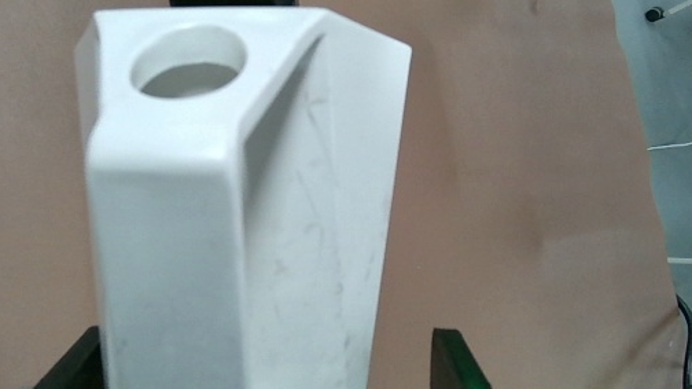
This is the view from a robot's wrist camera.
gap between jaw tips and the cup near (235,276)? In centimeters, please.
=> Close to 8.5 centimeters.
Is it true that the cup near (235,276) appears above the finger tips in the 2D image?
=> Yes.
